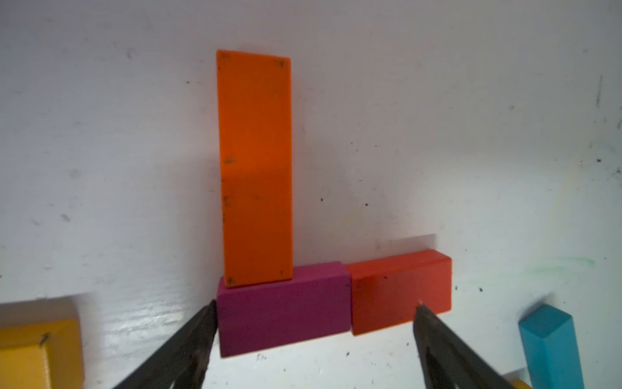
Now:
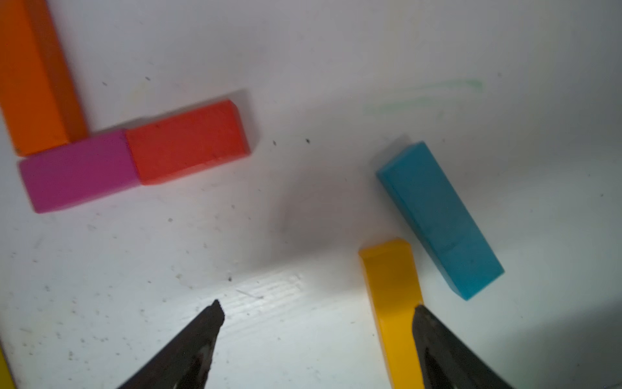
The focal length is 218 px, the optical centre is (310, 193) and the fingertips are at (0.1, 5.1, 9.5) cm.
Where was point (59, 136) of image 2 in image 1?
[284, 272]
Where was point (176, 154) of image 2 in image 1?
[394, 307]
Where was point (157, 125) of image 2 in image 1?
[386, 276]
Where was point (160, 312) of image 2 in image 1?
out of view
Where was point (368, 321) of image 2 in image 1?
out of view
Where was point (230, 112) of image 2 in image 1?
[446, 269]
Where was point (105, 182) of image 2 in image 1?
[316, 331]
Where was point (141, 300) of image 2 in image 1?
out of view
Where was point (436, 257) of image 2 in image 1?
out of view
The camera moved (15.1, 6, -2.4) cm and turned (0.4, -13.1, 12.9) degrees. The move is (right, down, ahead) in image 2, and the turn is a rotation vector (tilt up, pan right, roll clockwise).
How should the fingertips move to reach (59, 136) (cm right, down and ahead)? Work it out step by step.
In image 1: (284, 272)
Lens distortion: small
With the camera's turn undone = (284, 272) rotated by (-0.4, 13.1, -12.9) degrees = (352, 273)
Parallax in x = 352 - 59 = 293 px
Pixels from centre = 352 - 310 = 42 px
Depth = (focal length * move right - pixels from centre * move ahead) / parallax = (218 * 15.1 - 42 * (-2.4)) / 293 = (3291.8 - (-100.8)) / 293 = 3392.6 / 293 = 11.6 cm
Right of the camera ~ -13.4 cm
Down from the camera ~ -2.8 cm
Offset = (right, down, depth) - fingertips = (-13.4, -2.8, 11.6) - (0.1, 5.1, 9.5) = (-13.5, -7.9, 2.1) cm
If I closed now, would that point be between the fingertips? no
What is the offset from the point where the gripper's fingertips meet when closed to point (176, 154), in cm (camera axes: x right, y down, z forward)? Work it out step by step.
In image 1: (394, 307)
Lens distortion: small
With the camera's turn undone = (394, 307) rotated by (-0.4, 13.1, -12.9) degrees = (487, 295)
Parallax in x = 487 - 176 = 311 px
Pixels from centre = 487 - 310 = 177 px
Depth = (focal length * move right - pixels from centre * move ahead) / parallax = (218 * 15.1 - 177 * (-2.4)) / 311 = (3291.8 - (-424.8)) / 311 = 3716.6 / 311 = 12.0 cm
Right of the camera = (x - centre x) * depth / focal length = (176 - 310) * 12.0 / 218 = -7.4 cm
Down from the camera = (y - centre y) * depth / focal length = (154 - 193) * 12.0 / 218 = -2.1 cm
Offset = (right, down, depth) - fingertips = (-7.4, -2.1, 12.0) - (0.1, 5.1, 9.5) = (-7.5, -7.2, 2.5) cm
If I closed now, would that point be between the fingertips? no
